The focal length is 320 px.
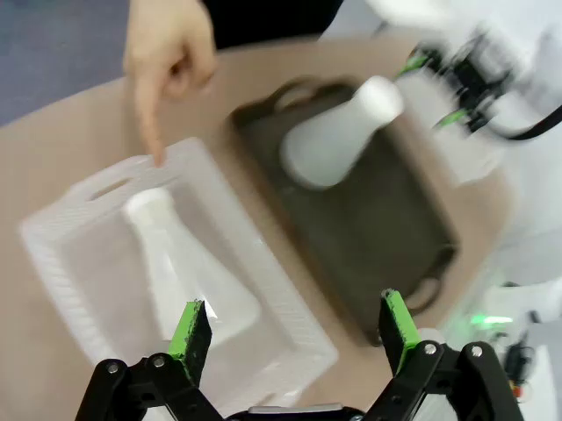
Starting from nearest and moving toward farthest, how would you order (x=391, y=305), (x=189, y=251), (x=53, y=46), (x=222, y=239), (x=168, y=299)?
1. (x=391, y=305)
2. (x=168, y=299)
3. (x=189, y=251)
4. (x=222, y=239)
5. (x=53, y=46)

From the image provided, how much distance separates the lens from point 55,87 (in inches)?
44.64

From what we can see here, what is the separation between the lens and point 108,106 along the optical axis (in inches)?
14.37

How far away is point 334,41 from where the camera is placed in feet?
1.94

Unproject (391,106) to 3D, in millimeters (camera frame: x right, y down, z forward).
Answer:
(122, -120, 325)

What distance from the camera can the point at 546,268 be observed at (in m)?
1.38

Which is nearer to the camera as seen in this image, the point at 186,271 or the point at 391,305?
the point at 391,305

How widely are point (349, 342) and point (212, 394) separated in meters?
0.20

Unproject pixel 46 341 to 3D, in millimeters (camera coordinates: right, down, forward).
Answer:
(-262, 142, 267)

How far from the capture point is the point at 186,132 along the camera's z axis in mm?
402

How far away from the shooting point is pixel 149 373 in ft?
0.30

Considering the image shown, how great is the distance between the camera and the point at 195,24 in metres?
0.24

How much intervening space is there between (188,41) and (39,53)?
1572mm

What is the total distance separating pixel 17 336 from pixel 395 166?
0.63 metres

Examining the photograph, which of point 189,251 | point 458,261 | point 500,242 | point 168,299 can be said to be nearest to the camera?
point 168,299

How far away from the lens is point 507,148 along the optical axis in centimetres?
131.3

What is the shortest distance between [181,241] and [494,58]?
46.9 cm

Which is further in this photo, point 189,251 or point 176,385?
point 189,251

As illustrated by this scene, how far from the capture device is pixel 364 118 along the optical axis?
0.34 m

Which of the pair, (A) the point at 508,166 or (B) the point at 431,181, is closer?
(B) the point at 431,181

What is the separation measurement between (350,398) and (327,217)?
0.879ft

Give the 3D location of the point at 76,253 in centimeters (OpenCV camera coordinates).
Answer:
(-22.9, 4.4, 30.6)

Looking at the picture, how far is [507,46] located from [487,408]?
1.477ft
